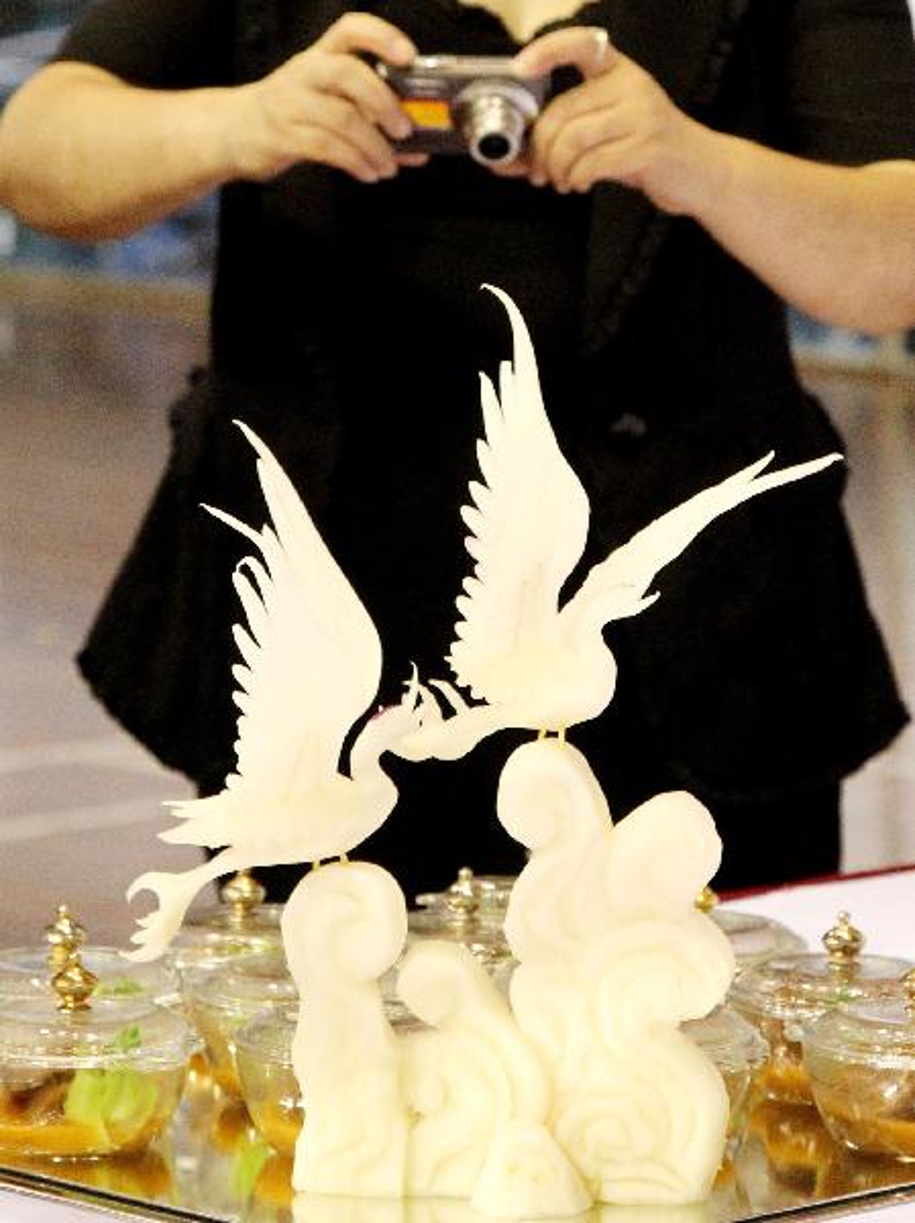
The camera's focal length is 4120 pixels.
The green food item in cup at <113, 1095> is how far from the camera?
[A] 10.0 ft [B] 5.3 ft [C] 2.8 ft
[B]

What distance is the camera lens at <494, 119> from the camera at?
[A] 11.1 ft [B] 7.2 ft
[B]

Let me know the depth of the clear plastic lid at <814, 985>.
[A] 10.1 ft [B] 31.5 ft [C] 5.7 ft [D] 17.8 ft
[C]

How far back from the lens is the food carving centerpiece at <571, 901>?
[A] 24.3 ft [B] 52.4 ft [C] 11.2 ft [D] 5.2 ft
[D]

